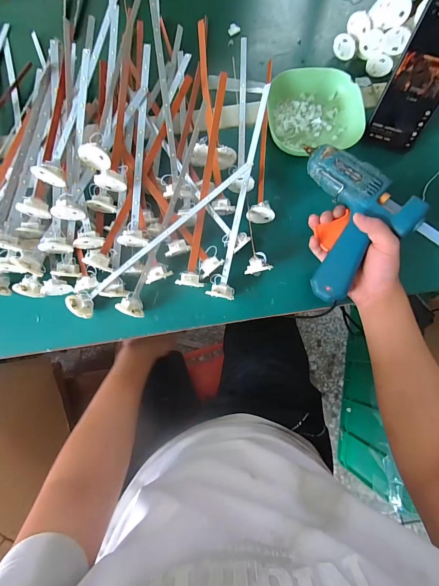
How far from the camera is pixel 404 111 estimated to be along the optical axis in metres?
0.427

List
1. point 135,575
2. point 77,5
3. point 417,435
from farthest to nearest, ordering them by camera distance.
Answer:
point 77,5 > point 417,435 > point 135,575

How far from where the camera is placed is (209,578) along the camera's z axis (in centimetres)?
20.2

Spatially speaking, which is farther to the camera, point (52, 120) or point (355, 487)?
point (355, 487)

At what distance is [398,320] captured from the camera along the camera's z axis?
36.2cm

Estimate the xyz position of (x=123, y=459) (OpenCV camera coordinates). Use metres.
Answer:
(-0.122, 0.213, 0.379)

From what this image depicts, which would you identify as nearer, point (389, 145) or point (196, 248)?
point (196, 248)

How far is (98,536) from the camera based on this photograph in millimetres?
322

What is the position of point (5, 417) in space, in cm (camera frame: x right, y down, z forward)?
(-33.8, 19.7, 47.0)

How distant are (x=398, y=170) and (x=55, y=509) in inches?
24.90

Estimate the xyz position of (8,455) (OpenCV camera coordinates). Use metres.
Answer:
(-0.326, 0.251, 0.458)

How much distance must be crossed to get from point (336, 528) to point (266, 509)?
6.3 cm

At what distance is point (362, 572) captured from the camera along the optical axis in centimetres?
20.1

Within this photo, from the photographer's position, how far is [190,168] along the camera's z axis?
0.445 metres

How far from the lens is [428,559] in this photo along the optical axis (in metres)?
0.208

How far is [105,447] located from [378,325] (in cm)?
37.2

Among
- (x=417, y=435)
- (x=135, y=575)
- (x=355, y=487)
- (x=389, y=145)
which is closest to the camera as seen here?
(x=135, y=575)

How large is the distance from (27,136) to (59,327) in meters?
0.259

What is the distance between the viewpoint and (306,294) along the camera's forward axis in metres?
0.417

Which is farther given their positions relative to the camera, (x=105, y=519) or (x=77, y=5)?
(x=77, y=5)

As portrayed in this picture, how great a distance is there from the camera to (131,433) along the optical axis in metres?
0.404

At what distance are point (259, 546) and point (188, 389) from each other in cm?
41.4

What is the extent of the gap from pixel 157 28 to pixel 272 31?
0.235 m
